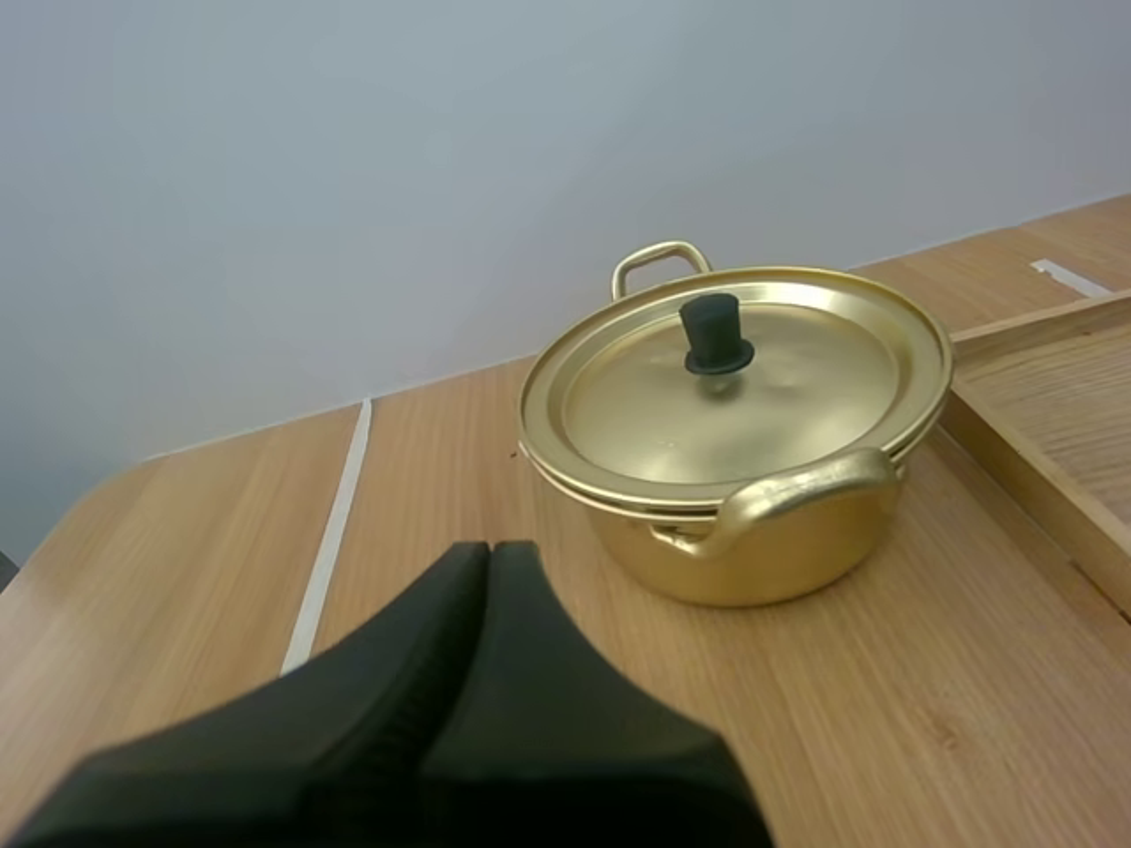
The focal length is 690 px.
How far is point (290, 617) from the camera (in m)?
0.33
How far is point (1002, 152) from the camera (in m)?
0.46
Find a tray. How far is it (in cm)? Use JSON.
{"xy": [1038, 410], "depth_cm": 31.0}
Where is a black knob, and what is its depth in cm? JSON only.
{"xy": [720, 352], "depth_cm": 26.8}
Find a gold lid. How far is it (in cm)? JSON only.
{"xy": [638, 431], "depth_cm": 26.3}
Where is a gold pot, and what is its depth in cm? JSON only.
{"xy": [732, 419], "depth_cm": 25.2}
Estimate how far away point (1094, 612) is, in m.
0.23
